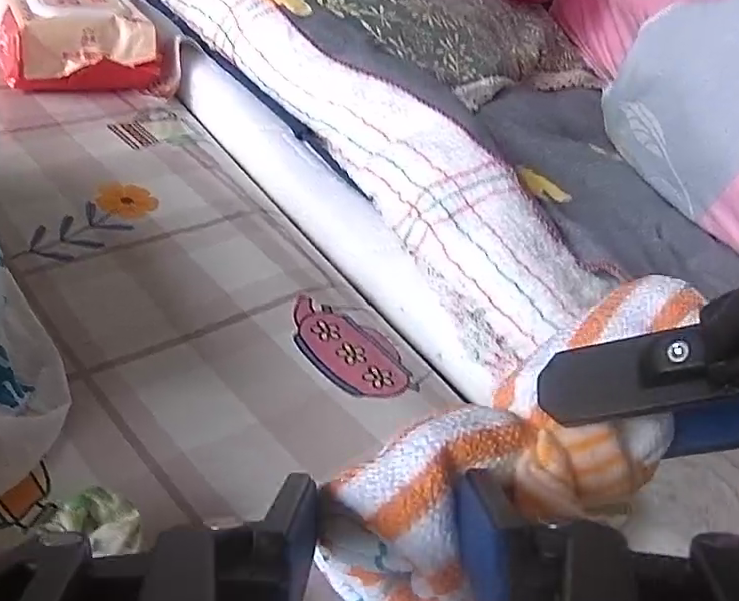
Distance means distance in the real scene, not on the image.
How far apart, point to point, are point 293,288 and point 420,109? 15 cm
Could you work out the distance between point 100,463 and point 427,242? 21 cm
Give the depth of point 427,242 relative to the camera. 40 cm
Which one is farther, camera-wise: point 212,508 or point 293,288? Point 293,288
If you measured from the camera, would point 420,109 or point 83,473 be closer? Point 83,473
I need the actual distance from point 212,508 to point 621,50, not the on-screen one. 76 cm
Give me the depth of point 621,50. 83 cm
Find the distance between point 100,463 and the camera. 27 cm
